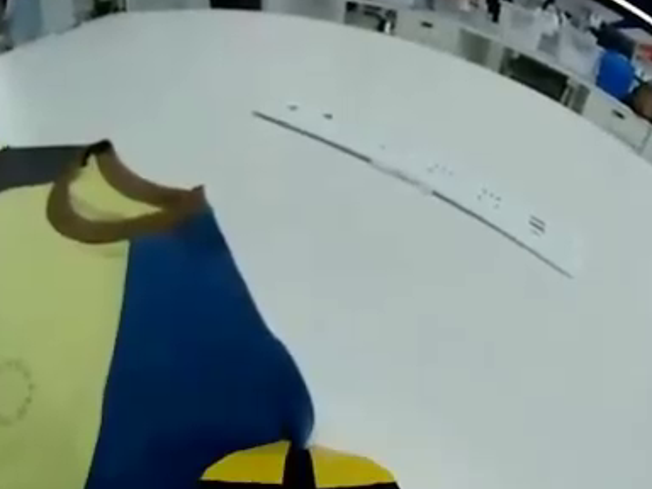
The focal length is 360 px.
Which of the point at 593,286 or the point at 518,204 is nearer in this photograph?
the point at 593,286

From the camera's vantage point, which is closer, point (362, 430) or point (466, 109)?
point (362, 430)

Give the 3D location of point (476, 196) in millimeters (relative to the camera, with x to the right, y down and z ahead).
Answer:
(113, -38, 254)

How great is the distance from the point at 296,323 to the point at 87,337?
0.096 meters

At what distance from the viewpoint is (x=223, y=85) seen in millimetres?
372

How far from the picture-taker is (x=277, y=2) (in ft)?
7.336

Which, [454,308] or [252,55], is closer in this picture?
[454,308]

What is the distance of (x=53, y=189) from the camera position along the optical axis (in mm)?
205

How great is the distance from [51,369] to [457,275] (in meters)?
0.208

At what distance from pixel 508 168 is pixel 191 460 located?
0.332m

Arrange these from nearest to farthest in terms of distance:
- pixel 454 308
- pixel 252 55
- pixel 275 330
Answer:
pixel 275 330
pixel 454 308
pixel 252 55

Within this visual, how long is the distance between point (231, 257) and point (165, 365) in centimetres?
6.5

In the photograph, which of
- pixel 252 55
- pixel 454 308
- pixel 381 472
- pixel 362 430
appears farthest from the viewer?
pixel 252 55

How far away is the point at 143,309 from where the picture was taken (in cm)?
14.5

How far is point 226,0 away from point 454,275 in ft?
7.789

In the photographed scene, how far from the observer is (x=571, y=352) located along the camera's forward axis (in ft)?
0.525

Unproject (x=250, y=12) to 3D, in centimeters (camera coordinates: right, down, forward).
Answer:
(-20.8, -70.7, 90.5)

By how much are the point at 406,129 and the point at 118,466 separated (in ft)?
1.091

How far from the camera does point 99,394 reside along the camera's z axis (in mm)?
111

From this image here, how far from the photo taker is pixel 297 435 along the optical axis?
11.5 cm

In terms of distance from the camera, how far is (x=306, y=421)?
0.392 feet

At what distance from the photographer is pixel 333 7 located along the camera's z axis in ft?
8.139

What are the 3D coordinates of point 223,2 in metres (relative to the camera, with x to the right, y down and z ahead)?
(-0.577, -1.493, 1.760)
